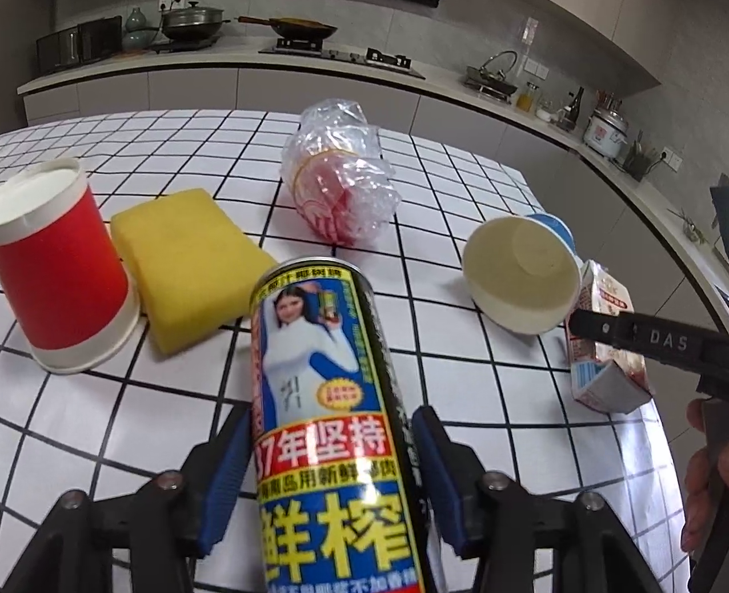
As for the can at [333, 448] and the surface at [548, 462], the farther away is the surface at [548, 462].
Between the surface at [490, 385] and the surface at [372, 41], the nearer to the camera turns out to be the surface at [490, 385].
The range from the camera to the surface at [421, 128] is 140 centimetres.
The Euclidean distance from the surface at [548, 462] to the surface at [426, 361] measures 8 centimetres.
